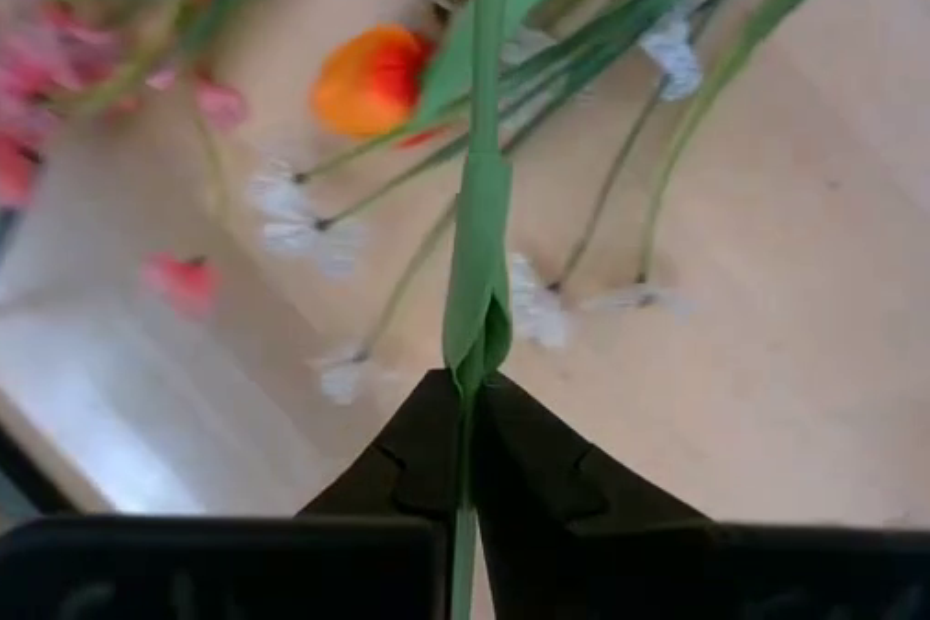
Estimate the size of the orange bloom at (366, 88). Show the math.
Actual size ~ 3.4 cm
Edge pixels: (351, 135), (388, 25)
Size in the image = sqrt((388 - 351)**2 + (135 - 25)**2) = 116 px
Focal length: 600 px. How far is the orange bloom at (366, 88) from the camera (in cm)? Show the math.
Depth = focal length * actual size / size in the image = 600 * 3.4 / 116 = 17.6 cm
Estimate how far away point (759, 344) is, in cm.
19.0
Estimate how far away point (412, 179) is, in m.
0.213
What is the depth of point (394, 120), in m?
0.180
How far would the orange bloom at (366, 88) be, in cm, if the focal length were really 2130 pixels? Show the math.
Depth = focal length * actual size / size in the image = 2130 * 3.4 / 116 = 62.4 cm
